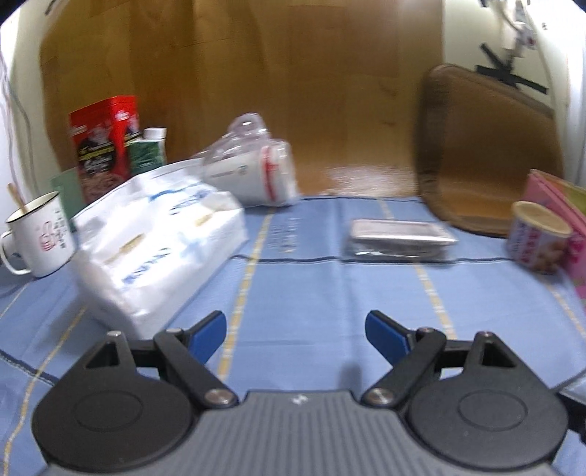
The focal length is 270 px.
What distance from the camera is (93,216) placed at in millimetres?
140

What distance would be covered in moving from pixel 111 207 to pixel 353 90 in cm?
37.1

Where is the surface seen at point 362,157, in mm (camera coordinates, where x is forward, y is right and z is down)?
(422, 102, -152)

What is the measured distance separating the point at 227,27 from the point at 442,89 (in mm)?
352

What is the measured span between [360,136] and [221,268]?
31.1cm

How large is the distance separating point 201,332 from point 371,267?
0.17 m

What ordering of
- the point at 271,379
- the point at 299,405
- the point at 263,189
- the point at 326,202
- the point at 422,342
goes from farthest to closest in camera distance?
the point at 326,202 > the point at 263,189 > the point at 271,379 > the point at 422,342 > the point at 299,405

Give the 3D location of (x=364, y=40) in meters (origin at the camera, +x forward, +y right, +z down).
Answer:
(0.316, 0.099, -0.322)

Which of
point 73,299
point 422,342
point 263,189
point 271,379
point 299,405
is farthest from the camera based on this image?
point 263,189

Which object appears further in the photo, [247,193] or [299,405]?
[247,193]

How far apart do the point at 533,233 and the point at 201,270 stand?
0.32 m

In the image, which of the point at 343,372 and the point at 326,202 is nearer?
the point at 343,372

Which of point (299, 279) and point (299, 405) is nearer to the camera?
point (299, 405)

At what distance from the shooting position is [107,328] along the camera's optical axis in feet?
0.56

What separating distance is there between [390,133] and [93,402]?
470 mm

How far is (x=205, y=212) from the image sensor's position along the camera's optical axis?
22.7 centimetres

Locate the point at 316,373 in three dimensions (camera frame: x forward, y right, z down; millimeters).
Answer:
(149, 10, 72)

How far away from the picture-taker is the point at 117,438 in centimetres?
3.7

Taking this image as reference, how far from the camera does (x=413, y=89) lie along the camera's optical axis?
1.180 ft

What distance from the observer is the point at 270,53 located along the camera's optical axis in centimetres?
32.9

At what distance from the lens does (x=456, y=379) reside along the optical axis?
5.6 centimetres

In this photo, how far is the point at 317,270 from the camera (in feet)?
0.77

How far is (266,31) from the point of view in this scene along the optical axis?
1.008 ft
